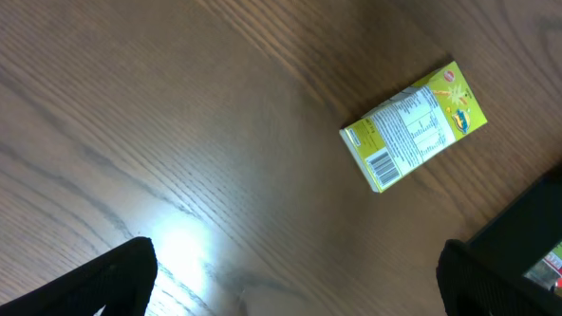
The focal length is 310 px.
- What's the sideways correction so the jaws line up with the small yellow-green carton at pixel (432, 113)?
- Right 14.7 centimetres
- What's the approach distance from the fingertips to the small yellow-green carton at pixel (432, 113)?
- Around 23.8 centimetres
